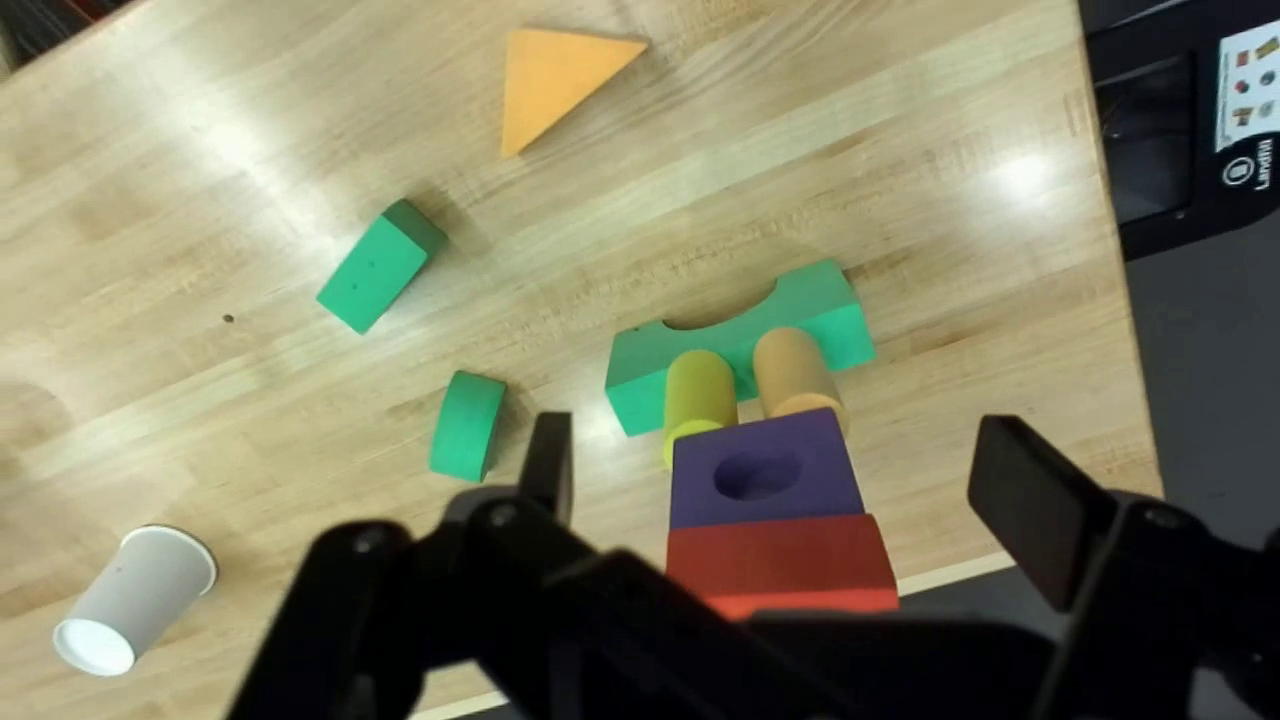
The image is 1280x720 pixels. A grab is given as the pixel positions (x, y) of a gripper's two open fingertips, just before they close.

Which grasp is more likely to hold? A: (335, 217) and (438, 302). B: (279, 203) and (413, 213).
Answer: A

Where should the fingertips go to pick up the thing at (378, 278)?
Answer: [[349, 230], [425, 291]]

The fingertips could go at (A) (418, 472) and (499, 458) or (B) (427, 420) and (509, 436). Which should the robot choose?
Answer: B

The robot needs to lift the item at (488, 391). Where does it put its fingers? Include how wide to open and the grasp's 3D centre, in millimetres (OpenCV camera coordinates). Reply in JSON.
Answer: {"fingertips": [[430, 410], [509, 432]], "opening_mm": 58, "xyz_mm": [-121, 44, 522]}

